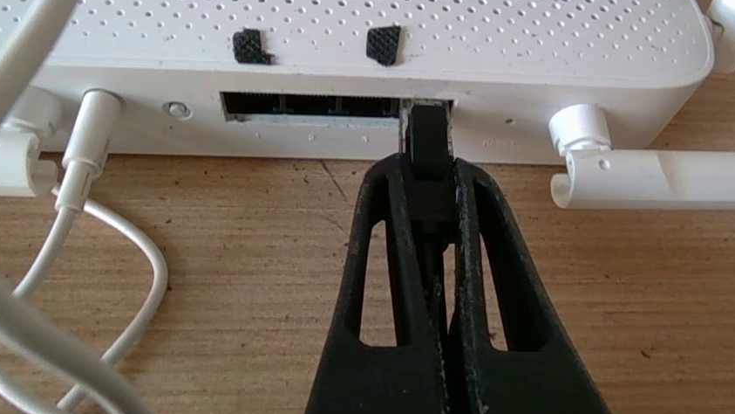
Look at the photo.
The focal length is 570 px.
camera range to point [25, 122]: 4.9 in
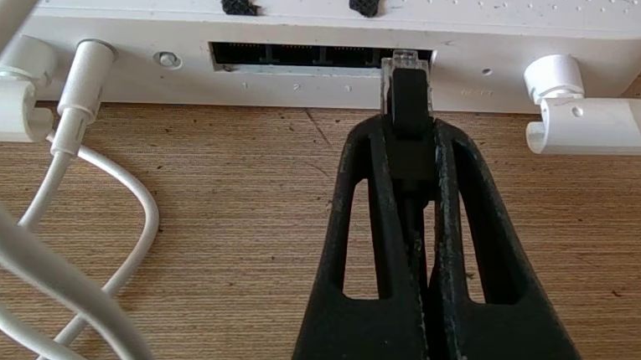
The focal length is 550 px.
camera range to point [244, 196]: 5.6 in
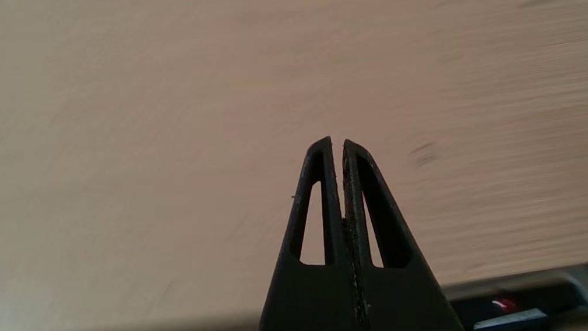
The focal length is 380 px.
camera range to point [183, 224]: 9.1 in
